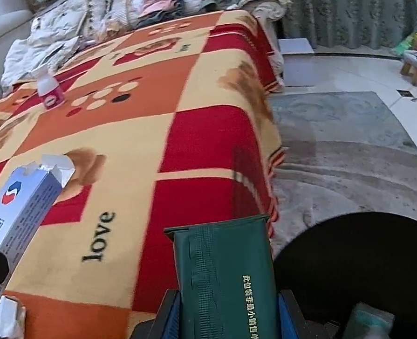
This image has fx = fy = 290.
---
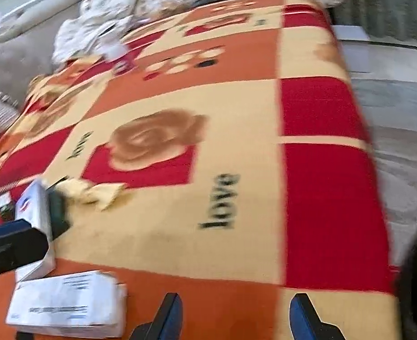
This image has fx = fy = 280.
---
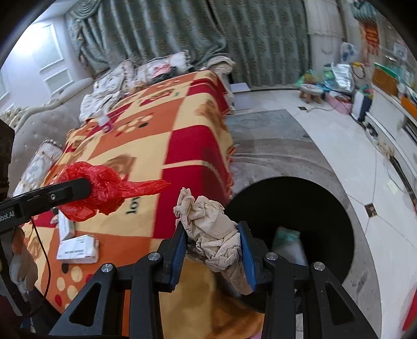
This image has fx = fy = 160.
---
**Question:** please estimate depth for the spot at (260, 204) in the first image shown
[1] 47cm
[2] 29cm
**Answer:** [2] 29cm

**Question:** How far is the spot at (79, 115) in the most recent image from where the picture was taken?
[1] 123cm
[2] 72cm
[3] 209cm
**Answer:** [1] 123cm

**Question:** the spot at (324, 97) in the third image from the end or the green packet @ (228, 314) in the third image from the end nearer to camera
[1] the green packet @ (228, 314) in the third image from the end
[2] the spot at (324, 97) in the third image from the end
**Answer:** [1] the green packet @ (228, 314) in the third image from the end

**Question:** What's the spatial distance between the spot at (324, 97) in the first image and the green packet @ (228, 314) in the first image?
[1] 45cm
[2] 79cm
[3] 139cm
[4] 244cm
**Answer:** [3] 139cm

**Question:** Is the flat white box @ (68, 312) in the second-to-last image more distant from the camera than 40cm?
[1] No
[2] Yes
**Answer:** [1] No

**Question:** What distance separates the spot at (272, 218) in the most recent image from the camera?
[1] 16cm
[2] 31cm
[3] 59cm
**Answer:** [2] 31cm

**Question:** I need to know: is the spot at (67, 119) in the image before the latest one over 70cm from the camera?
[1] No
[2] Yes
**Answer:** [1] No

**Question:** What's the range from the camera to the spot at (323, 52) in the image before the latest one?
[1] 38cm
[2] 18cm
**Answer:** [1] 38cm

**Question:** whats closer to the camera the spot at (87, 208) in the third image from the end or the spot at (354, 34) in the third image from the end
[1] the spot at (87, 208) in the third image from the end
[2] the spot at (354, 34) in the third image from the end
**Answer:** [1] the spot at (87, 208) in the third image from the end

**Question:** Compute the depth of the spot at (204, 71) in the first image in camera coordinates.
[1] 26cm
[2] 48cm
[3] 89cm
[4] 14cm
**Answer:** [2] 48cm

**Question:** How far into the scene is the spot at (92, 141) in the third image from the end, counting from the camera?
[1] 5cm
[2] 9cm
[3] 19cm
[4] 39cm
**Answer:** [4] 39cm

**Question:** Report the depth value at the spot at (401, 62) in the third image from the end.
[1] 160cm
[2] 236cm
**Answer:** [1] 160cm

